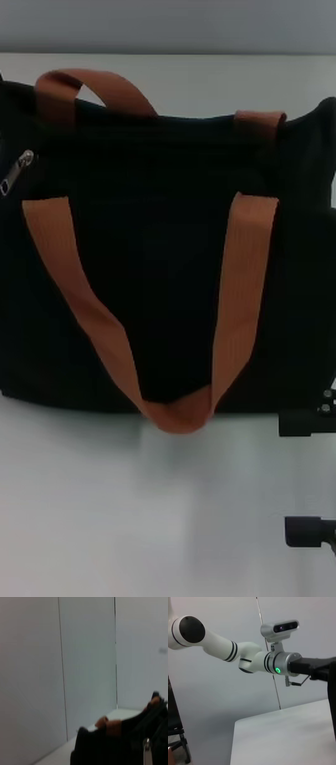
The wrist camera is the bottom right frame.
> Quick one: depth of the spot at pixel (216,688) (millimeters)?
873
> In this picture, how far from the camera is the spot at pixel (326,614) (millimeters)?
804
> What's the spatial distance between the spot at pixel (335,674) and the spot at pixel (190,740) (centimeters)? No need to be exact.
76
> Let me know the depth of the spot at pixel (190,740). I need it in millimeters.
915
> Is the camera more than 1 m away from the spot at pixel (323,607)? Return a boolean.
false
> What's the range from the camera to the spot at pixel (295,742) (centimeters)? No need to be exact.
57
